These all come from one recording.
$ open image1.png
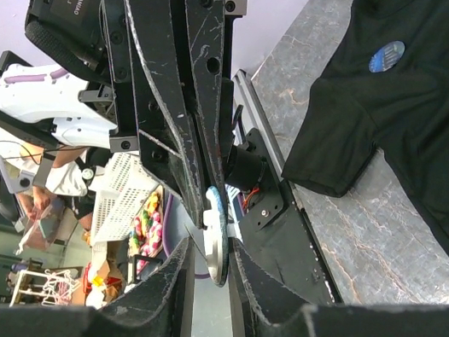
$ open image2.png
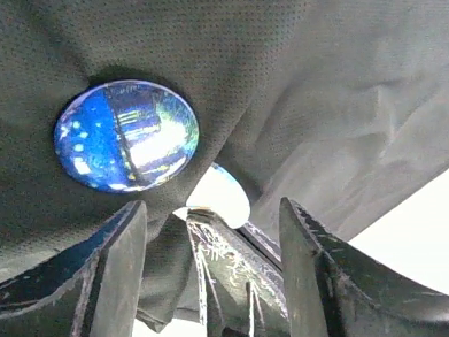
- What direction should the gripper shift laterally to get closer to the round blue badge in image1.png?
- Right
